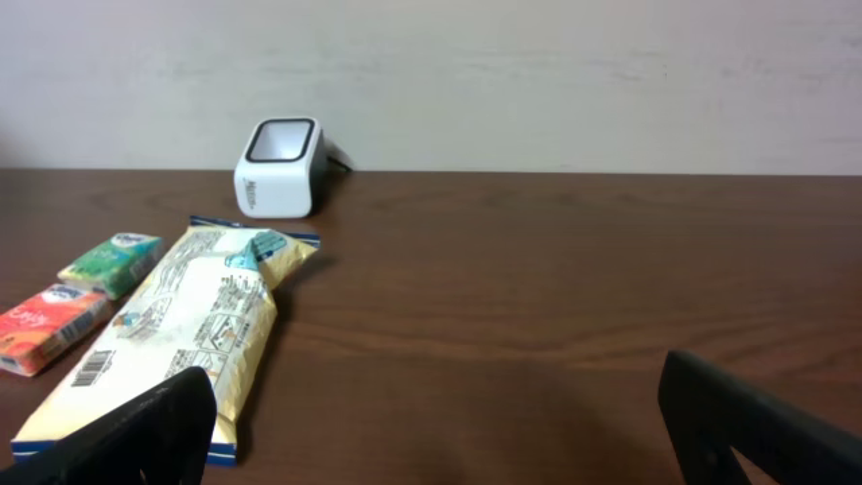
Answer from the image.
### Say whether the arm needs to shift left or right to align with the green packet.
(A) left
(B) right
(A) left

